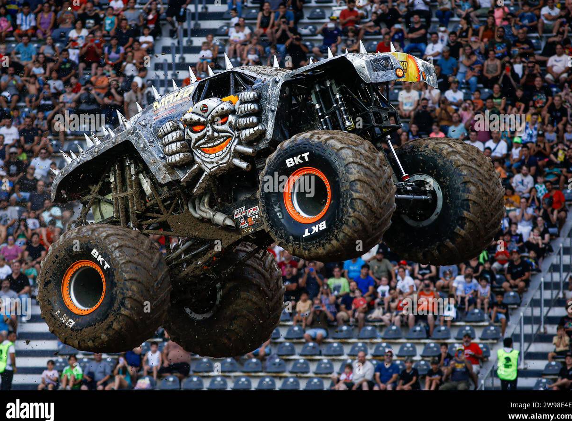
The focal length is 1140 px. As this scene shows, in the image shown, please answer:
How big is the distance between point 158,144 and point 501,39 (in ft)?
38.2

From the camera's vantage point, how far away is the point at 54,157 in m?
23.3

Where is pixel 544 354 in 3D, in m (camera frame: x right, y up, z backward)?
(4.65, -2.58, -20.46)

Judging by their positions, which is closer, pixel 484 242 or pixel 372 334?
pixel 484 242

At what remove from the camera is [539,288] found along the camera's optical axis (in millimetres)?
21320

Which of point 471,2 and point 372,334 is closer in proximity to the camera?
point 372,334

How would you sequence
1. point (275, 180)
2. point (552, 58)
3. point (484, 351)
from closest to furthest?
point (275, 180) → point (484, 351) → point (552, 58)

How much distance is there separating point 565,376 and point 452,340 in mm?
2105

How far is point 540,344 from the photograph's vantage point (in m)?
20.6

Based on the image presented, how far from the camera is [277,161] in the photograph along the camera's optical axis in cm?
1313

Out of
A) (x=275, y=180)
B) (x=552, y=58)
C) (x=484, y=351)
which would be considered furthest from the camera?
(x=552, y=58)

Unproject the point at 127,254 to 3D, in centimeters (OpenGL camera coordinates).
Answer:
(-200, -55, -1439)

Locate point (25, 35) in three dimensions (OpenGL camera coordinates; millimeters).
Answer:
(-6090, 4091, -26628)

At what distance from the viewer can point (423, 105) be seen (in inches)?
890

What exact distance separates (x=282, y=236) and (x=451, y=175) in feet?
7.35

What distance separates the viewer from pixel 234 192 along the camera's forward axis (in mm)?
14743

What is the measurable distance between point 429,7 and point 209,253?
1183cm

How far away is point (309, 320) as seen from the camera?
2096cm

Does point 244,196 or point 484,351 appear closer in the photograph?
point 244,196

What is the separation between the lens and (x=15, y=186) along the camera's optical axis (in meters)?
23.2

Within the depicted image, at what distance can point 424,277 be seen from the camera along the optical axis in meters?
21.0

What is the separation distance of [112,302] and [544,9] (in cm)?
1443
